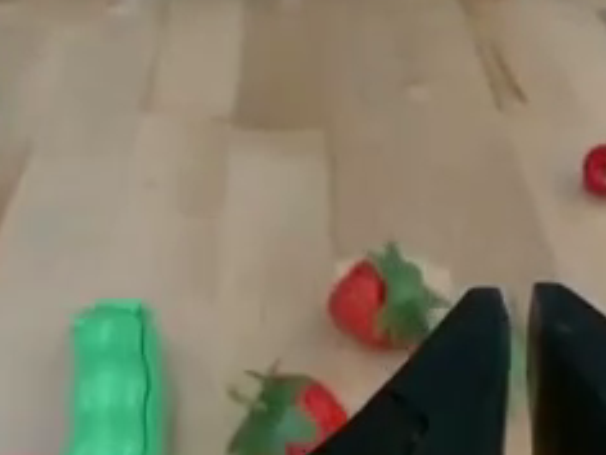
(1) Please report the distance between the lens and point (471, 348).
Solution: 0.083 m
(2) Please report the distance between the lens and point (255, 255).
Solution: 0.357 m
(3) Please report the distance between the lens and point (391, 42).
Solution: 0.501 m
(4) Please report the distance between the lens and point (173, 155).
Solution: 0.414 m
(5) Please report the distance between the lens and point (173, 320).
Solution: 0.331 m
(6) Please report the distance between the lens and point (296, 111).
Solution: 0.441 m
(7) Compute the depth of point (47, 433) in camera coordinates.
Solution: 0.294 m
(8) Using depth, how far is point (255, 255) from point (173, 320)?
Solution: 0.045 m
